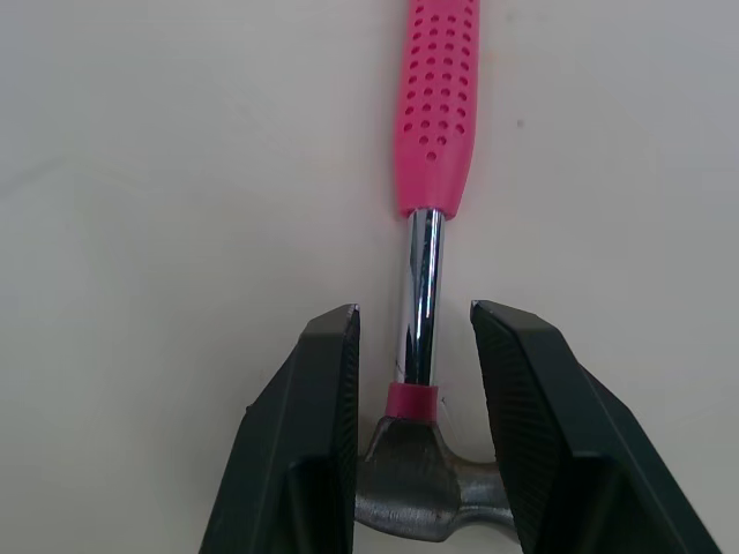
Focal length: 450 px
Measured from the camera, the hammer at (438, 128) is 11.3 centimeters away.
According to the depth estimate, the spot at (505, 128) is 12.6 centimeters from the camera.
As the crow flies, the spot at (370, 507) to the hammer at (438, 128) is 8.7 centimeters.
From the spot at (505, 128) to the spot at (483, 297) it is 4.9 centimeters.
